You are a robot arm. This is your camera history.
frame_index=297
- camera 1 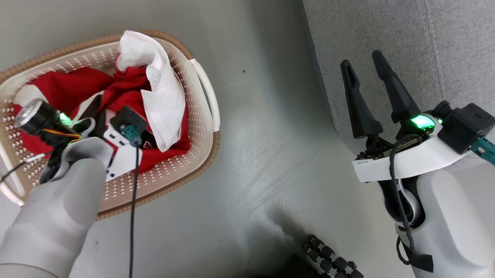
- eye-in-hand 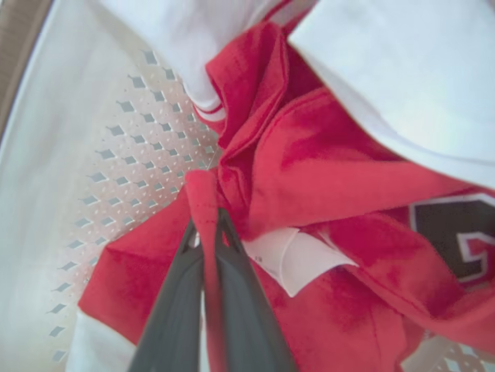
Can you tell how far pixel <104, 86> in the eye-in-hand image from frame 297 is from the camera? Roughly 99 mm.
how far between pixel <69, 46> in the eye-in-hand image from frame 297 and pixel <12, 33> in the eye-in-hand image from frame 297 Roughly 17 mm.
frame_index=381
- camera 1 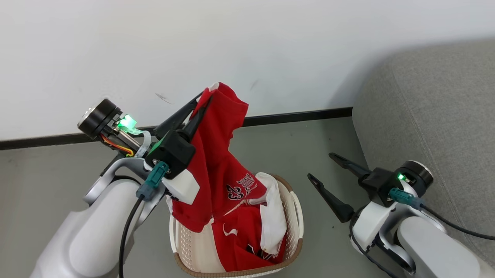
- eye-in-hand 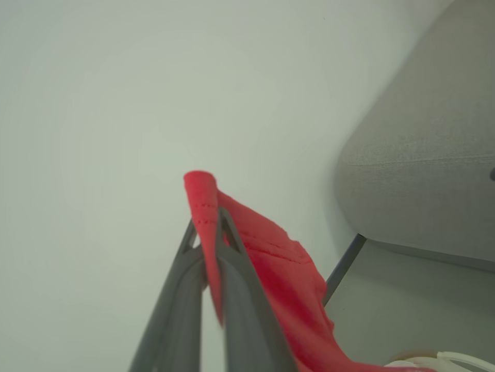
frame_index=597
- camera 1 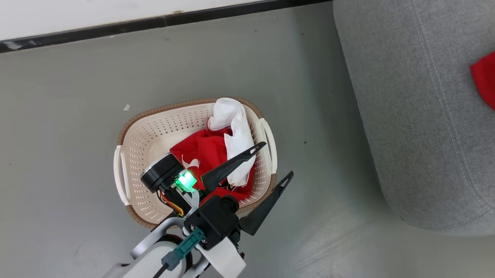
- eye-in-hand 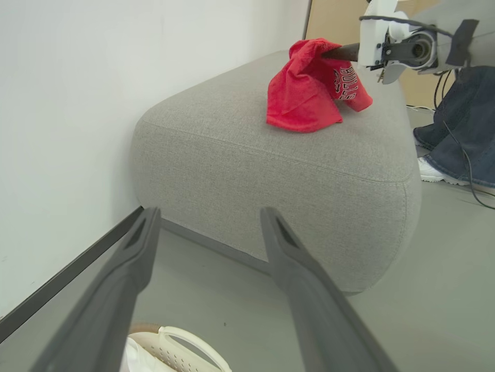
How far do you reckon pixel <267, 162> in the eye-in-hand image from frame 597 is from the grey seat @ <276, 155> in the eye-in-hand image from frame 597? Roughly 18 mm.
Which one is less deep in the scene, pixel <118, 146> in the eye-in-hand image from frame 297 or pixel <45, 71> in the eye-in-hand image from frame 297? Pixel <45, 71> in the eye-in-hand image from frame 297.
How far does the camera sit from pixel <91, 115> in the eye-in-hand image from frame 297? Roughly 105 mm.
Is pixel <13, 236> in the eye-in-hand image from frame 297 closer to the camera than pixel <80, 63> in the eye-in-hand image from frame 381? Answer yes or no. Yes.
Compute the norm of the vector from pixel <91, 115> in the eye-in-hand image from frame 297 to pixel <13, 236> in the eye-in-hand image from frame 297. Roughly 64 mm.
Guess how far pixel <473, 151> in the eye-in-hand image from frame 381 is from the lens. Roughly 433 mm.
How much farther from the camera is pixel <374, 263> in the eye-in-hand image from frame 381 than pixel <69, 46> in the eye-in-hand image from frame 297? 686 mm.
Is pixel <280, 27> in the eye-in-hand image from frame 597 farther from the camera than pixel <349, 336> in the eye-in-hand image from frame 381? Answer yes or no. Yes.
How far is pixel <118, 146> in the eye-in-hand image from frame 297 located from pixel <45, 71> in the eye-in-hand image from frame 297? Roughly 49 mm.
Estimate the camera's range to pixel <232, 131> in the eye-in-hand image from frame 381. Roughly 538 mm.
